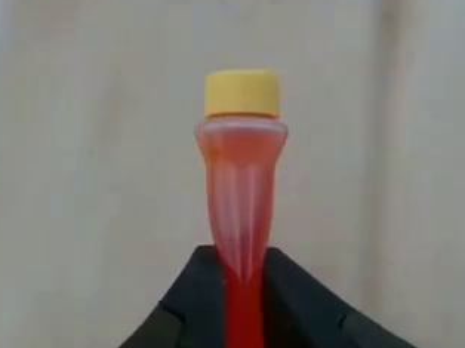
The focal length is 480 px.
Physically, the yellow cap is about 1.5 cm in length.
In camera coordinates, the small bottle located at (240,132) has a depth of 9.9 cm.
